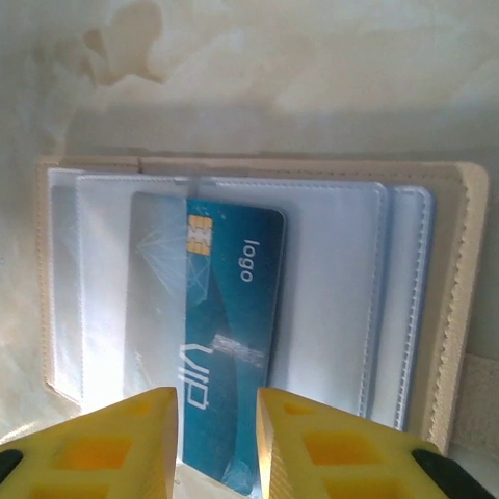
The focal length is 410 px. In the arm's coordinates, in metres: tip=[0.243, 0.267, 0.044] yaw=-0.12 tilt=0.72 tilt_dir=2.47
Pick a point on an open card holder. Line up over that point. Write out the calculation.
Open card holder: at (330, 312)
Going straight down, the gripper lands at: (270, 375)
Error right in the image: about 0.015 m
Error up in the image: about 0.018 m
Image right, in the arm's axes = (cos(yaw), sin(yaw)) = (cos(-0.12), sin(-0.12)) = (0.993, -0.120)
Image up, in the arm's axes = (-sin(yaw), cos(yaw)) = (0.120, 0.993)
Move = error right * image right + error up * image up = 0.015 * (0.993, -0.120) + 0.018 * (0.120, 0.993) = (0.017, 0.016) m
New position = tip + move = (0.243, 0.267) + (0.017, 0.016) = (0.260, 0.283) m
Length of the move = sqrt(0.017^2 + 0.016^2) = 0.023 m
Lined up already (within 0.02 m)? 0.023 >= 0.02, so no
